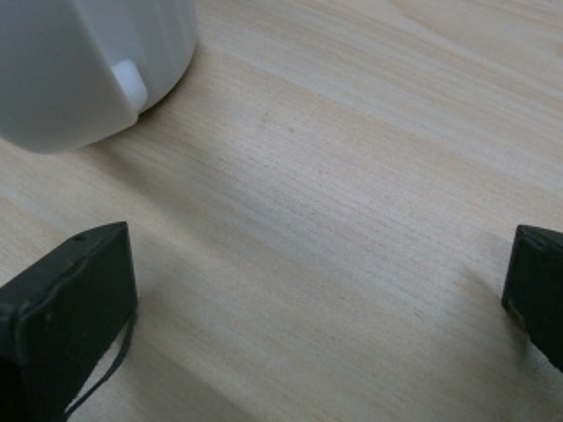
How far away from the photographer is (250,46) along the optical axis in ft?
0.456

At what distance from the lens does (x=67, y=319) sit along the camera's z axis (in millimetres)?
61

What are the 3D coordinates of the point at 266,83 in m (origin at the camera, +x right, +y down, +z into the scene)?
(-0.005, -0.044, 0.131)

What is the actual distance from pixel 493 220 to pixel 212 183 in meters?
0.081

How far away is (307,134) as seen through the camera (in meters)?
0.121

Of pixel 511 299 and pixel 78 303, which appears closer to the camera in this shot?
pixel 78 303

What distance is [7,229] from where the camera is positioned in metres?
0.106

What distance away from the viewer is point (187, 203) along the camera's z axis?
110mm

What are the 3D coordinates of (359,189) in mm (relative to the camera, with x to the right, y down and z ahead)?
(23, -6, 112)

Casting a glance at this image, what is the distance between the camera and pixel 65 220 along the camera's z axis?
10.7 cm

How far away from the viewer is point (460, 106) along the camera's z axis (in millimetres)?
127

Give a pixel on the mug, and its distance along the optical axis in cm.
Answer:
(53,72), 5.2 cm

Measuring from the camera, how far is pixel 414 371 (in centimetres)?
9.0

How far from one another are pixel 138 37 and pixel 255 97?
4.1cm

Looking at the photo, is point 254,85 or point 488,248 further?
point 254,85

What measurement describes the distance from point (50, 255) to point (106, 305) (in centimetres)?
1.3

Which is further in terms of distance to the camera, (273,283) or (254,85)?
(254,85)
